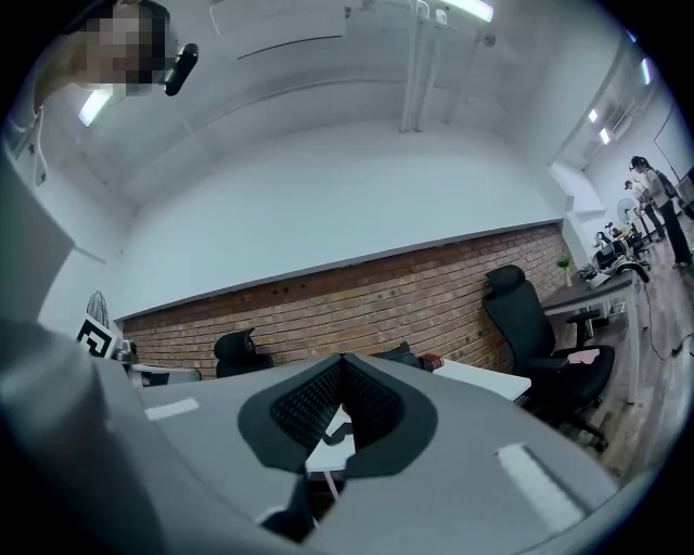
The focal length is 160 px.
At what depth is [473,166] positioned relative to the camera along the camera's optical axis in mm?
1028

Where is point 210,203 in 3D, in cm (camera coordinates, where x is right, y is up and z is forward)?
(-92.4, 48.9, 87.5)

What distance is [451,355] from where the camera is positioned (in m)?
0.809

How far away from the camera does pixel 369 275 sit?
3.281 ft

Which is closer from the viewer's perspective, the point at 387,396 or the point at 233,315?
the point at 387,396

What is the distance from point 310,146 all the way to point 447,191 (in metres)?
1.011

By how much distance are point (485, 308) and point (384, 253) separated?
0.710m

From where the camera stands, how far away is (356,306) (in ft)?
3.093

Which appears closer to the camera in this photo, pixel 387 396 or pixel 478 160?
pixel 387 396

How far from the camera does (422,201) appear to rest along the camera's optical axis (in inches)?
38.95

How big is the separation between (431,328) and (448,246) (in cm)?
58.9

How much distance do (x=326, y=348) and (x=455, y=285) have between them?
89.8 centimetres

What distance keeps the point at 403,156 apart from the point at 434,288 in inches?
38.35

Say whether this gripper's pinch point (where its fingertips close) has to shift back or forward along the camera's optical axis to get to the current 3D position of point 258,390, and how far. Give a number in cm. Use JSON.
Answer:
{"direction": "back", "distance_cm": 4.9}

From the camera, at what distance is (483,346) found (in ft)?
2.635

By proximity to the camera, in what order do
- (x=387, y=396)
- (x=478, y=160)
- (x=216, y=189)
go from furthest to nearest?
(x=478, y=160) → (x=216, y=189) → (x=387, y=396)

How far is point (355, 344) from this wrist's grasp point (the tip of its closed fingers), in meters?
0.838

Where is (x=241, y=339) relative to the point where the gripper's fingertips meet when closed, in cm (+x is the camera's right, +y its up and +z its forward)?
(-50.5, -26.6, 58.0)

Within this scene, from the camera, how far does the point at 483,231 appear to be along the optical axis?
3.031ft

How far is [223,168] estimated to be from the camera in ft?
2.781

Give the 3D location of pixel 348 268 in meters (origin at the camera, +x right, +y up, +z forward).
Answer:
(0.016, 0.040, 1.022)

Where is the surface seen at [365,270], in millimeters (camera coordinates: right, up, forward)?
(125, 26, 1012)

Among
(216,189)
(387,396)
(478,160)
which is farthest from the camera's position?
(478,160)

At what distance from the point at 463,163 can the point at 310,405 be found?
170.5 cm

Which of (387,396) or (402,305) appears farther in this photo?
(402,305)

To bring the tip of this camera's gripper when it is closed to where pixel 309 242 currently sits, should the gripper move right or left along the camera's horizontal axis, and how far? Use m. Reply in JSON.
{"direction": "left", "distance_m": 0.204}

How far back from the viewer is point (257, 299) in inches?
38.64
